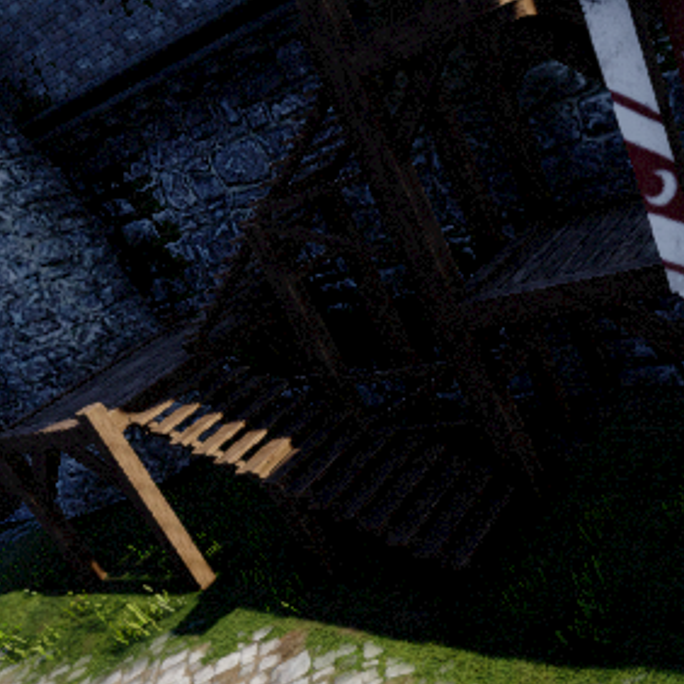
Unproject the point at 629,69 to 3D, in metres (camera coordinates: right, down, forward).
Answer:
(2.03, -1.91, 5.18)

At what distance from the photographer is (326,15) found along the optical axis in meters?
8.35

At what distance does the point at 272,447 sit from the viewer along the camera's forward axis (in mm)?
10988

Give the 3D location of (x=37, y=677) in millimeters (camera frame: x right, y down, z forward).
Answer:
(-4364, 5074, 12749)

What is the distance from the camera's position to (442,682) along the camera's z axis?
7.99 m

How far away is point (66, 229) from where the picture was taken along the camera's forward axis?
57.3 ft

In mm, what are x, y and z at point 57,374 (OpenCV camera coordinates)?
(-5450, 691, 17183)

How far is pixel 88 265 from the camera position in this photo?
57.6 feet

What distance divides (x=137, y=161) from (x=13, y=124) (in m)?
2.65

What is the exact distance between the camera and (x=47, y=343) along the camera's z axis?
16.9 m

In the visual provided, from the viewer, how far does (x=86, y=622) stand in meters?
13.5

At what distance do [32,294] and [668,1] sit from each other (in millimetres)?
14295

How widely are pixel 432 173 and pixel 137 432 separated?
28.6 ft

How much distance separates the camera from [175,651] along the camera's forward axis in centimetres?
1097

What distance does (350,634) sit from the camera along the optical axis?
9375 millimetres
